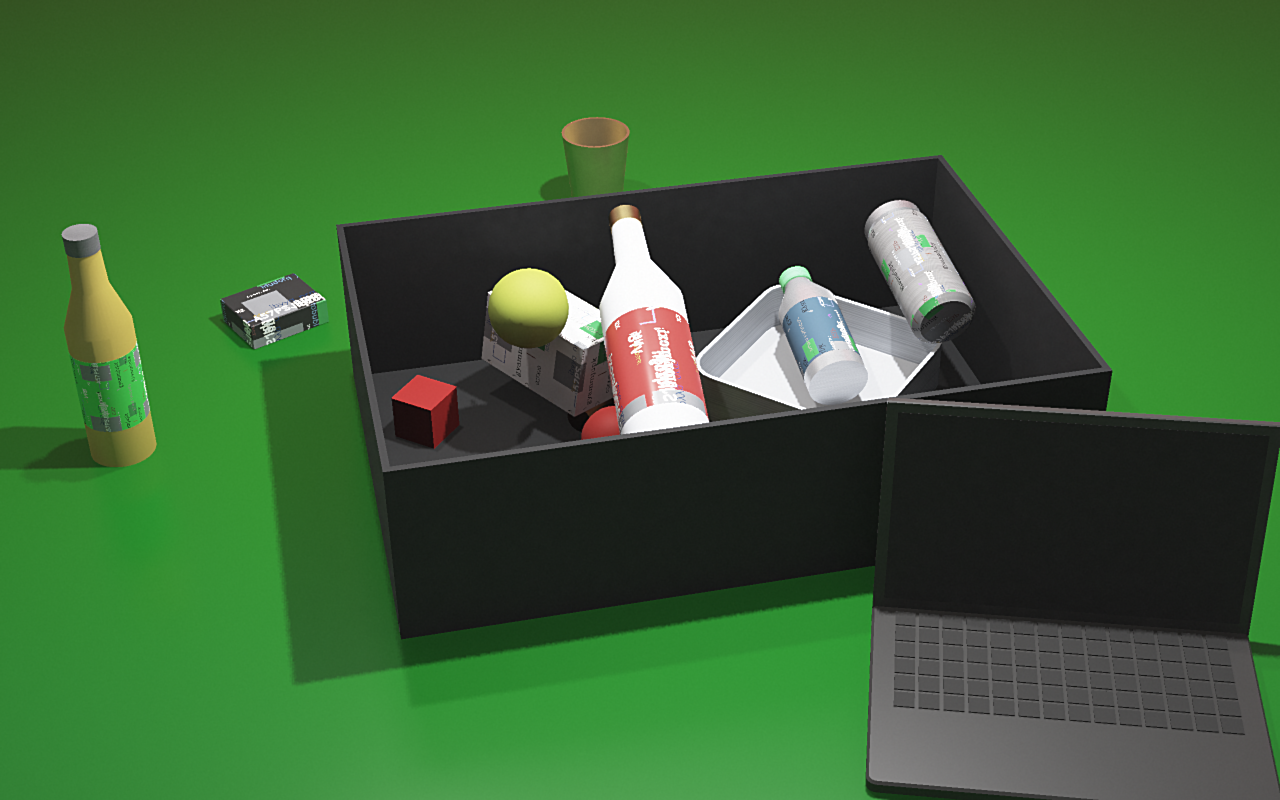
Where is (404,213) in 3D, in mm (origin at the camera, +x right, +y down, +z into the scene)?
(-268, -212, 2118)

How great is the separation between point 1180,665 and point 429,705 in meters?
0.591

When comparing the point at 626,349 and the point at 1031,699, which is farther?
the point at 626,349

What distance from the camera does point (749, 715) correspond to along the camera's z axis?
56.88 inches

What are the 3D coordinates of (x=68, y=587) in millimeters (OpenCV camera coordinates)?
(-485, 159, 1580)

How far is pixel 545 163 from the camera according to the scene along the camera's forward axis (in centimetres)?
221.6

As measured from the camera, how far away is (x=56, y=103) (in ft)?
7.763

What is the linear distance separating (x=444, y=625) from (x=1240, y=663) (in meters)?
0.636

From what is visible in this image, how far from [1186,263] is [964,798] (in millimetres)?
853

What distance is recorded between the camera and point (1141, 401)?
70.59 inches

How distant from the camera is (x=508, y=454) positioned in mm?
1443

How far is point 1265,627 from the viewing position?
4.997ft

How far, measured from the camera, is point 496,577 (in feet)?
4.946

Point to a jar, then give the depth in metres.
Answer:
(919, 272), 1.715 metres

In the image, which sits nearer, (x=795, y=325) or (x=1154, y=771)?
(x=1154, y=771)

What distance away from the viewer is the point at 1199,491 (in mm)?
1455

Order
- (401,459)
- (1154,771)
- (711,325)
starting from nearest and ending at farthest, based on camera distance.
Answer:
(1154,771), (401,459), (711,325)

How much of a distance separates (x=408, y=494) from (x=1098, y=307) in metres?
0.838

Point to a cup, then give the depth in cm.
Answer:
(595,155), 203.4 cm
